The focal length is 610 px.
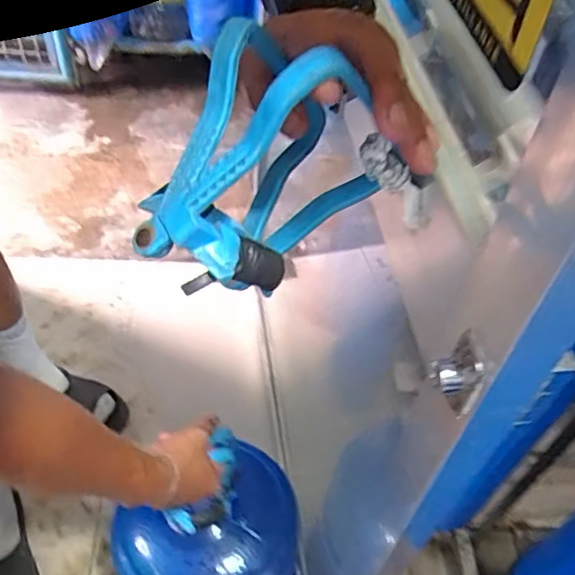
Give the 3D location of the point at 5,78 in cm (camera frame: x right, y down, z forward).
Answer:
(-89.4, -66.4, 192.9)

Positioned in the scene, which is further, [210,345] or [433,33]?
[210,345]

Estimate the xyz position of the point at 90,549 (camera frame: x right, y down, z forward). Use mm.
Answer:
(-357, 476, 1106)

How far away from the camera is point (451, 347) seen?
0.302 meters

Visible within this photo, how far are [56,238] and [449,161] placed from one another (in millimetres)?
1482

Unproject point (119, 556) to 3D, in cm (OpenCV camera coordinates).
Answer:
(-21.9, 35.2, 79.5)

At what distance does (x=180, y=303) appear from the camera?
1.492 meters

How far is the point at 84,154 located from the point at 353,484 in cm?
128.9

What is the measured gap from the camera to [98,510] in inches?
45.02

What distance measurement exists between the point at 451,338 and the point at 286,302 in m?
1.135

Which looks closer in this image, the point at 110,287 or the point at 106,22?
the point at 110,287

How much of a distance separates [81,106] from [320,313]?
1156 millimetres

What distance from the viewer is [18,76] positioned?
1.938 metres

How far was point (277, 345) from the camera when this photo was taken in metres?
1.376

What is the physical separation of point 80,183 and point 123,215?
0.190 meters

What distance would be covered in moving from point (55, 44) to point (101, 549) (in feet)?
4.972

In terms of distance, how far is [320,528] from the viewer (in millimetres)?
1094

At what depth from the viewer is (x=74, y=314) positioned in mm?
1433

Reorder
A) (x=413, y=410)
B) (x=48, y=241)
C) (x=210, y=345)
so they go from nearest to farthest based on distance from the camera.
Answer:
1. (x=413, y=410)
2. (x=210, y=345)
3. (x=48, y=241)

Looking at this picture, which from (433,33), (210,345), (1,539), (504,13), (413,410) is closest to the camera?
(504,13)

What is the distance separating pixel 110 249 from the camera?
162.3 cm

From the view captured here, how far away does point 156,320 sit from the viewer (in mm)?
1454

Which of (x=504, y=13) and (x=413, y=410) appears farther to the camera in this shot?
(x=413, y=410)
